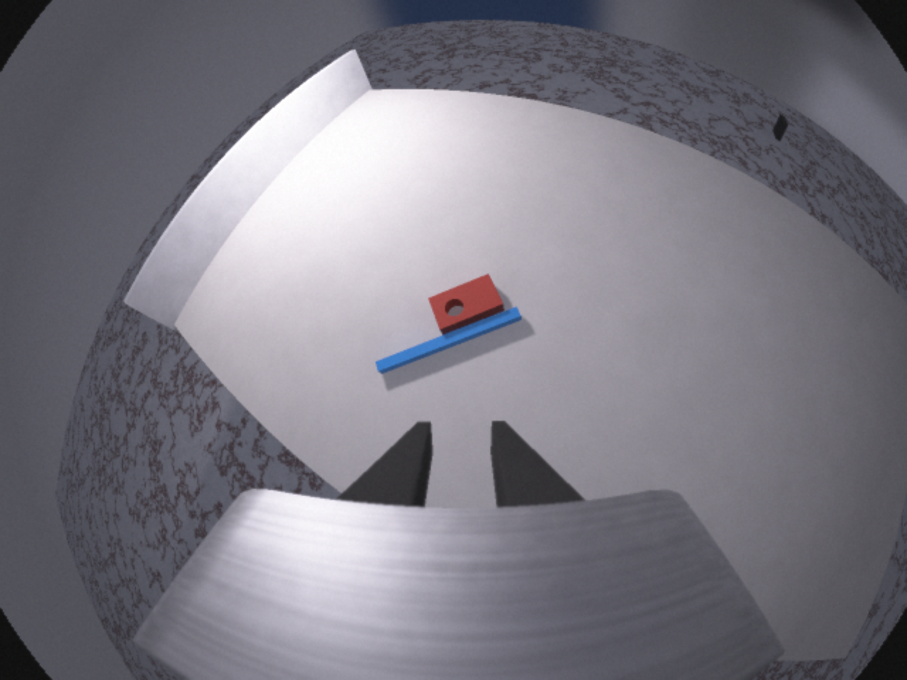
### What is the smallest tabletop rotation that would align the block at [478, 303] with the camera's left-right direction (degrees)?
20

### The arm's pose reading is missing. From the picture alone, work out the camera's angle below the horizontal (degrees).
67

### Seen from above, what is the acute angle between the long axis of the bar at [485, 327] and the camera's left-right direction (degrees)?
19

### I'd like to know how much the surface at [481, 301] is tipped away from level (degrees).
0

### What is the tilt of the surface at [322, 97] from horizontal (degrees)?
90

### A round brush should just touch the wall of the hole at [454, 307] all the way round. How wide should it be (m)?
0.025

